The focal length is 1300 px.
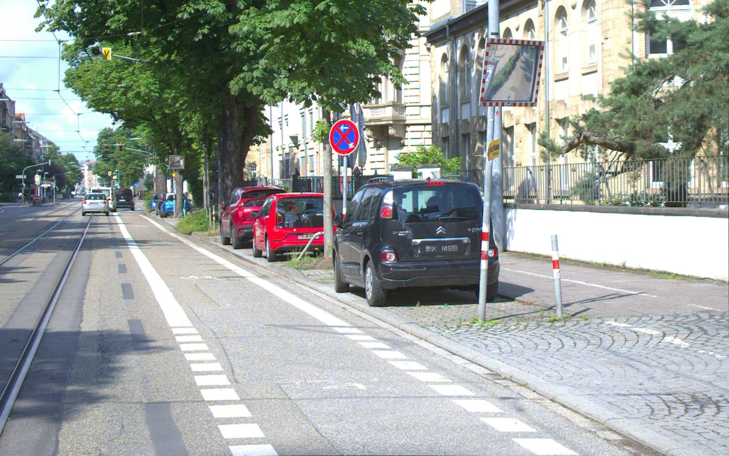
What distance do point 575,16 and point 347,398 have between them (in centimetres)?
3349

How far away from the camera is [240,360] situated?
11960mm

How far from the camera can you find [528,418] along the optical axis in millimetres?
9290

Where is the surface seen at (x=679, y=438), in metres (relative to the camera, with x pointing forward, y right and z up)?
(8.65, 2.11, -1.42)

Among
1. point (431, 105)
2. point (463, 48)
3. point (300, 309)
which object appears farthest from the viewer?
point (431, 105)

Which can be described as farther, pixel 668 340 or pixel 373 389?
pixel 668 340

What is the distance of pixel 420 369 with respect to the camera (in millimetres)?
11725

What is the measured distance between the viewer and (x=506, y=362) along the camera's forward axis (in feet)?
40.2

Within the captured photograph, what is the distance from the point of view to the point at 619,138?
3048 centimetres

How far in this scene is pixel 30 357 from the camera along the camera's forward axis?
39.7ft

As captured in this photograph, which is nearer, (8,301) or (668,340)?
(668,340)

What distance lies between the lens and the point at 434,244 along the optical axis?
654 inches

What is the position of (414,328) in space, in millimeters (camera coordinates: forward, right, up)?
(15078, 609, -1211)

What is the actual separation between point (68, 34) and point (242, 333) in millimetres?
35111

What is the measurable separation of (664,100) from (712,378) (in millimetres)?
21063

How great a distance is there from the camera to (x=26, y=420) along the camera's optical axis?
8.72 meters

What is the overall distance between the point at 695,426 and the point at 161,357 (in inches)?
203

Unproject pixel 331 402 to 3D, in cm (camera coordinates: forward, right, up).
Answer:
(974, -23, -133)

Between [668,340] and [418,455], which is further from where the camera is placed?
[668,340]

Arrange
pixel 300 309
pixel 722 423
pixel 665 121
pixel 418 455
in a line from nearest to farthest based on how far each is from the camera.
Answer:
pixel 418 455
pixel 722 423
pixel 300 309
pixel 665 121

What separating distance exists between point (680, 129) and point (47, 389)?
22.9 m

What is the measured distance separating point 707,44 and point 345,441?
2403cm

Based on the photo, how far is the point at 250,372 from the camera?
36.6 feet
